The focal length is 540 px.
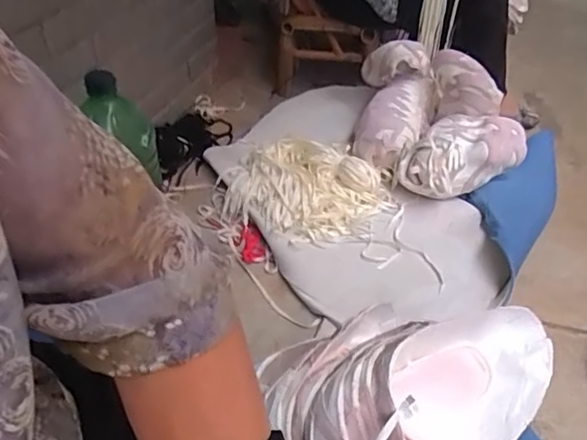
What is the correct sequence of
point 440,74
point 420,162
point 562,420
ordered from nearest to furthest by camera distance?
point 562,420 → point 420,162 → point 440,74

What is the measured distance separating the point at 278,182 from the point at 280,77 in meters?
0.508

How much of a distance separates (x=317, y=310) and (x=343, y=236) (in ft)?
0.639

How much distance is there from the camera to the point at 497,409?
56.8cm

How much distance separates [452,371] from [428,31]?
1049mm

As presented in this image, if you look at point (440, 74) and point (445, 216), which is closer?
point (445, 216)

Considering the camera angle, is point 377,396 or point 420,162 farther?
point 420,162

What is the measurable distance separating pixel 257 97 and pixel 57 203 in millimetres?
1456

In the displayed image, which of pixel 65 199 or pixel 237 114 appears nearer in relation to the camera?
pixel 65 199

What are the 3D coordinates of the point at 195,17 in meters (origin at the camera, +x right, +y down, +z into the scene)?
(-0.240, -0.493, 1.353)

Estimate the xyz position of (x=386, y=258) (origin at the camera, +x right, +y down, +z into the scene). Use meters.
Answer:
(0.184, 0.076, 1.065)

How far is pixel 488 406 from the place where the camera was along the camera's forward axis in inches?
22.46

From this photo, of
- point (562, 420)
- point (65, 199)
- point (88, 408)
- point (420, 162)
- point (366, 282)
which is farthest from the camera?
point (420, 162)

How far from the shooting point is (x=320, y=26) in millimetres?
1434

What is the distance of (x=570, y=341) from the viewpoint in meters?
0.956

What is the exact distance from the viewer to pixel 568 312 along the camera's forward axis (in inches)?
40.23

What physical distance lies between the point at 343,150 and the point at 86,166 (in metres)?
1.020

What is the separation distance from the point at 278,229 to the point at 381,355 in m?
0.564

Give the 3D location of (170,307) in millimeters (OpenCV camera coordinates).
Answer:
(-59, 42, 261)

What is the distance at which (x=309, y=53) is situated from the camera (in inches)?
59.23

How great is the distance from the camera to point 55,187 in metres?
0.231

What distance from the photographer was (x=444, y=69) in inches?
51.07

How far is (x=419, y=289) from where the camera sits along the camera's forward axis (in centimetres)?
100.9
